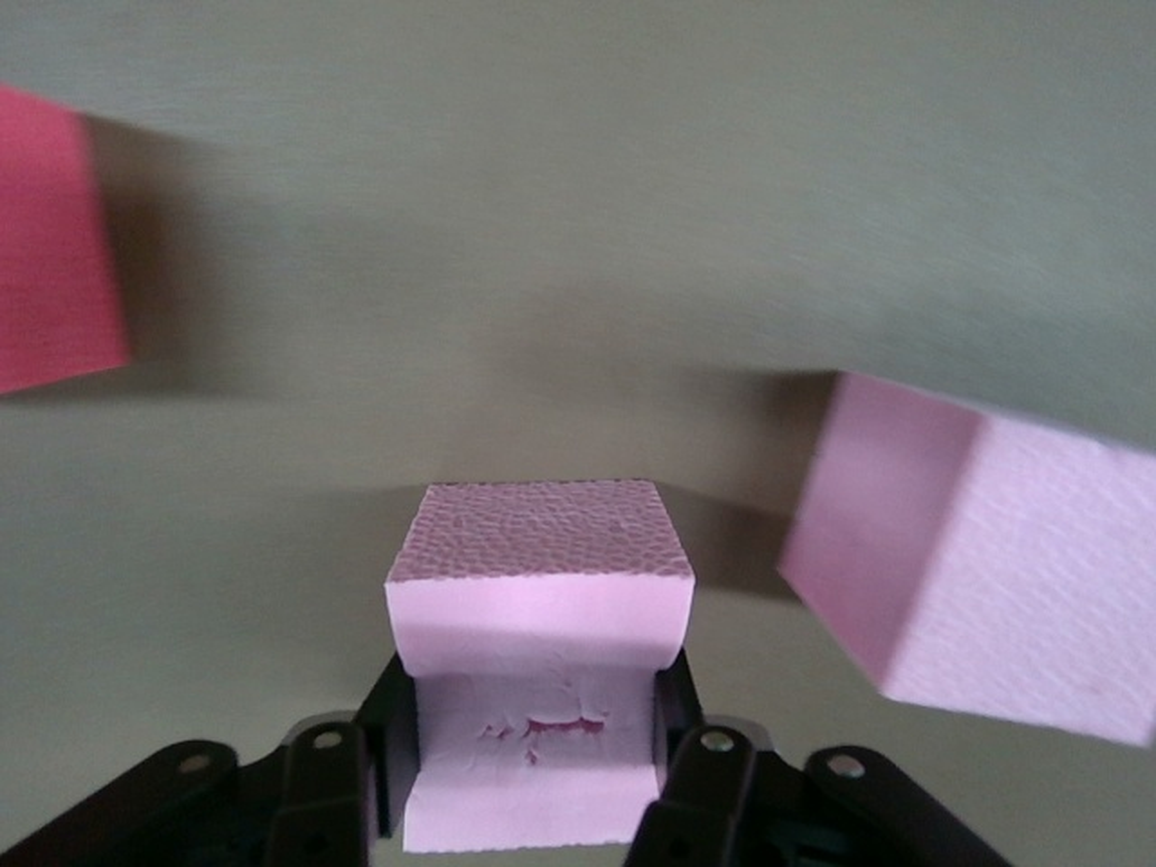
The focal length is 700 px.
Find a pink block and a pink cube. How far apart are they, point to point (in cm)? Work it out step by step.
Pink block: pixel (972, 546), depth ≈ 13.4 cm
Pink cube: pixel (539, 595), depth ≈ 13.7 cm
Offset in the image plane ≈ 8.4 cm
Depth offset = 13.7 - 13.4 = 0.3 cm
Distance = sqrt(offset in the image plane^2 + depth offset^2) = sqrt(8.4^2 + 0.3^2) = 8.4 cm
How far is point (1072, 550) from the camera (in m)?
0.135
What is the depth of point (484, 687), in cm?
14.2
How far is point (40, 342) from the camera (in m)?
0.144
